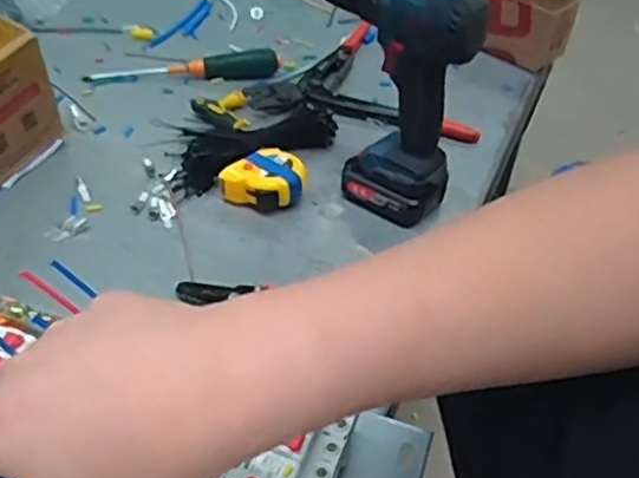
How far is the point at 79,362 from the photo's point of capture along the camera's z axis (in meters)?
0.275

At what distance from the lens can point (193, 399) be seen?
254 mm

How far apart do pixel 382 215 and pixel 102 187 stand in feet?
0.911

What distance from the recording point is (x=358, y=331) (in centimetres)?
26.2

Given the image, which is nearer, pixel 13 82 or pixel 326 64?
pixel 13 82

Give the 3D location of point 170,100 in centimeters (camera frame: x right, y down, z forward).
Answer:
(-17.7, -16.5, 85.7)

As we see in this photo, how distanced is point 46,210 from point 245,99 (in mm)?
270

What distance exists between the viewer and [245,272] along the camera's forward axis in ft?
2.063

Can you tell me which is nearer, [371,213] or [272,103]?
[371,213]

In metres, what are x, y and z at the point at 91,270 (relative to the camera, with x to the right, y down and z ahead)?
(-0.199, 0.028, 0.632)

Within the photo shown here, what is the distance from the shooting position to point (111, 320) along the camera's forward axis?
290mm

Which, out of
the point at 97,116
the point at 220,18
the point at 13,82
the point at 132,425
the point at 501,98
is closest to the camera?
the point at 132,425

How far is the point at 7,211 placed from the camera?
68.8cm

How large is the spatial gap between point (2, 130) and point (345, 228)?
0.339m

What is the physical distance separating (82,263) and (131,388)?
0.405 m

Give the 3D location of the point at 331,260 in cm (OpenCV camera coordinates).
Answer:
(1.1, 2.0, 65.3)

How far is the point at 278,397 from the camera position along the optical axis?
10.10 inches

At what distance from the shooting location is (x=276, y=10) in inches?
42.84

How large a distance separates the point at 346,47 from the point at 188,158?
0.342 metres

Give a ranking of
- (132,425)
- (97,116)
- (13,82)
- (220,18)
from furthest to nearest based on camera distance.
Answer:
1. (220,18)
2. (97,116)
3. (13,82)
4. (132,425)

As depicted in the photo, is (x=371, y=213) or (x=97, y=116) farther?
(x=97, y=116)

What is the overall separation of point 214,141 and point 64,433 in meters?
0.505

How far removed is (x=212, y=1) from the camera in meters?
1.089
